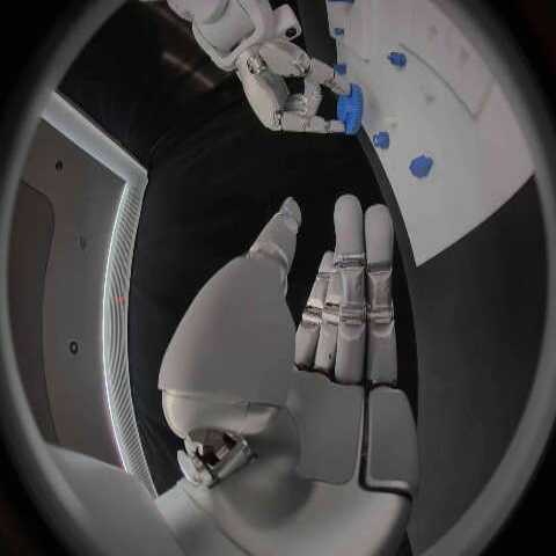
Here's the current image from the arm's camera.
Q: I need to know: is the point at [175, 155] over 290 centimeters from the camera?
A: No.
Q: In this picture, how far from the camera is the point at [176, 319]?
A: Approx. 80 centimeters.
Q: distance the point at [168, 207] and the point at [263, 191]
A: Approx. 84 centimeters.
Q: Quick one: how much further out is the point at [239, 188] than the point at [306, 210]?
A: Approx. 14 centimeters.
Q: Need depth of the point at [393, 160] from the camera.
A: Approx. 18 centimeters.
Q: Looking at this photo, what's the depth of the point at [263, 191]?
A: Approx. 79 centimeters.
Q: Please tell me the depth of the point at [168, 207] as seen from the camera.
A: Approx. 103 centimeters.
